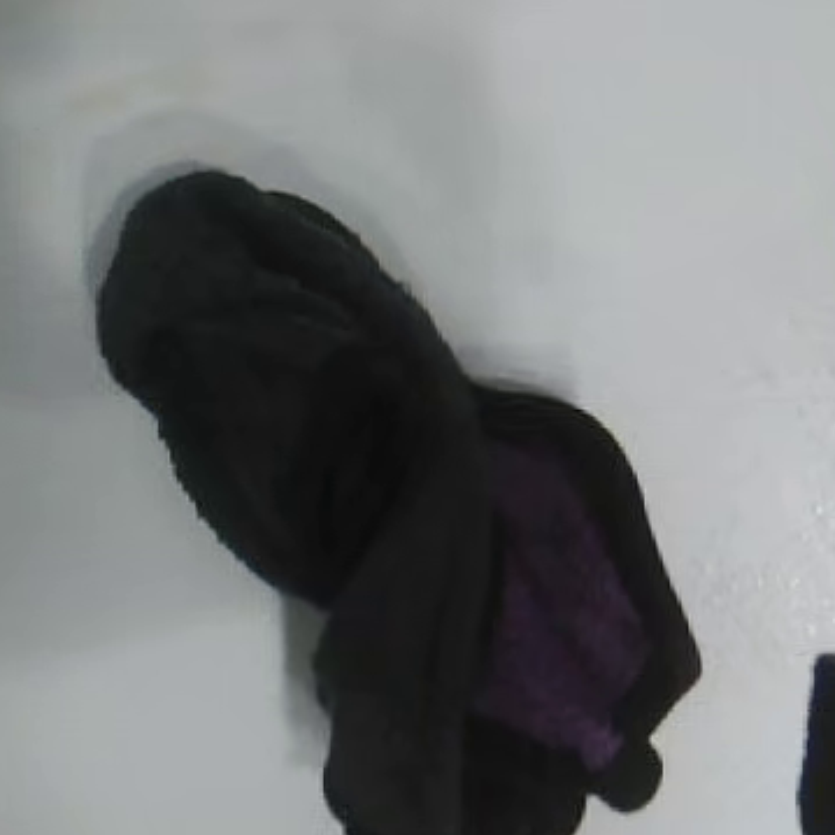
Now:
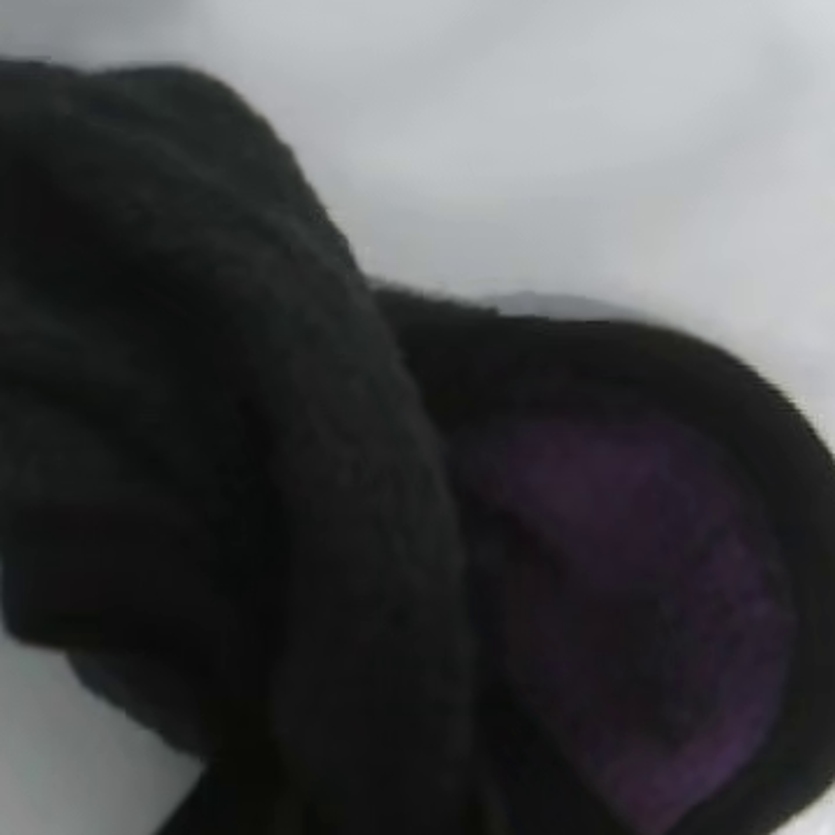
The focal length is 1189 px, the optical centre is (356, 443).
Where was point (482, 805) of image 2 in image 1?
on the gripper
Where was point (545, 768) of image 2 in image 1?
on the gripper
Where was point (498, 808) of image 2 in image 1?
on the gripper
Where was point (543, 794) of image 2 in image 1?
on the gripper
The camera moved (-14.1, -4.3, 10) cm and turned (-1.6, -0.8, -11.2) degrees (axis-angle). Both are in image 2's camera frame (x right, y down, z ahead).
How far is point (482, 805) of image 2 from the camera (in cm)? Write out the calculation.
Match in image 1: it moves with the camera, so can't triangulate
Estimated depth ≈ 9.0 cm
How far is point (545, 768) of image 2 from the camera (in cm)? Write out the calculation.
Match in image 1: it moves with the camera, so can't triangulate
Estimated depth ≈ 9.6 cm
